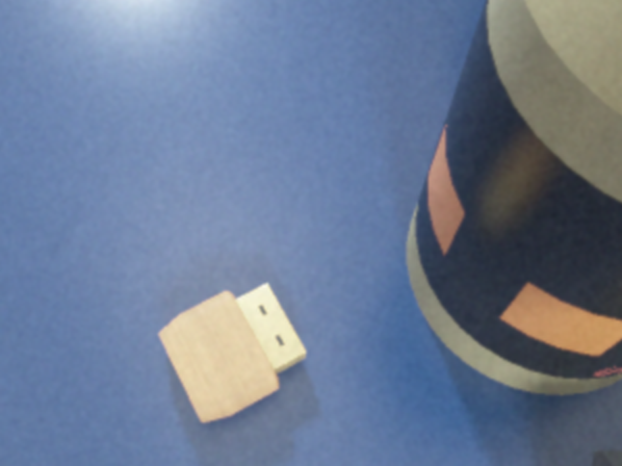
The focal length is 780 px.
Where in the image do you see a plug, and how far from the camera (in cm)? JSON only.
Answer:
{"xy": [231, 350], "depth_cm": 17.2}

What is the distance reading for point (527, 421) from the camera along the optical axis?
178 mm

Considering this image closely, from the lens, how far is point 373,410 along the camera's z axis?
17.8cm

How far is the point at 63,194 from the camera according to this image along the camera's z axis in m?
0.197

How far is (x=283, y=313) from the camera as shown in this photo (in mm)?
178

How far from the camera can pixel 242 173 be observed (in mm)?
201

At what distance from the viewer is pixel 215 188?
7.83 inches

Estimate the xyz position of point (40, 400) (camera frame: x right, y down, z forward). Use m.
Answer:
(-0.061, 0.038, 0.176)

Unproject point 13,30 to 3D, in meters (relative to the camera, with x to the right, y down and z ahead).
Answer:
(-0.085, -0.058, 0.217)

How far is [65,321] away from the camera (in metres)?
0.184

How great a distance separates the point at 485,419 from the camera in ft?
0.584
